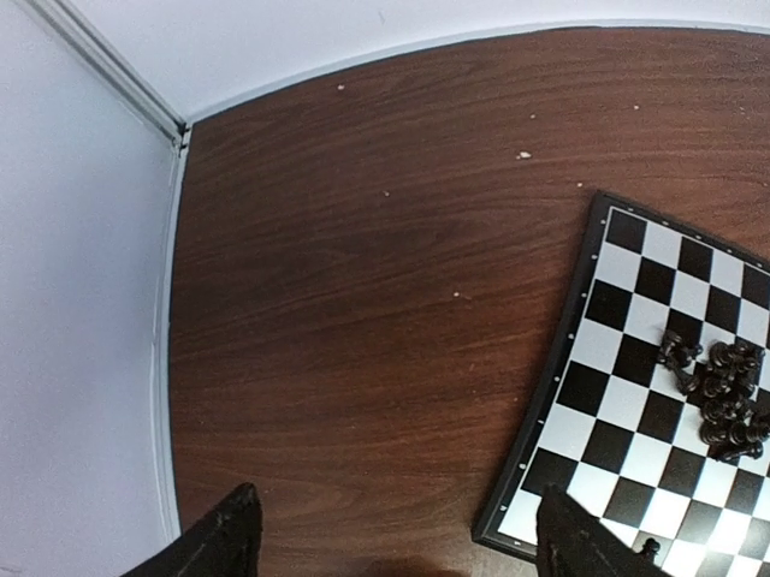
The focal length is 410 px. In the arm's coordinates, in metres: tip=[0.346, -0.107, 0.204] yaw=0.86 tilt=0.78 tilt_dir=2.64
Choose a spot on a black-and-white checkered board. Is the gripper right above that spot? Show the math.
Black-and-white checkered board: at (608, 433)
Where the gripper would land: (454, 461)
Offset right in the image ≈ 0.109 m
Offset up in the image ≈ 0.013 m
Image right, in the arm's axes = (cos(yaw), sin(yaw)) = (cos(0.86), sin(0.86)) = (0.652, 0.758)
Image up, in the arm's axes = (-sin(yaw), cos(yaw)) = (-0.758, 0.652)
Move = offset right * image right + offset up * image up = 0.109 * (0.652, 0.758) + 0.013 * (-0.758, 0.652) = (0.061, 0.091) m
New position = tip + move = (0.346, -0.107) + (0.061, 0.091) = (0.407, -0.016) m
Distance to move = sqrt(0.061^2 + 0.091^2) = 0.110 m
Lined up (within 0.02 m)? 0.110 >= 0.02, so no
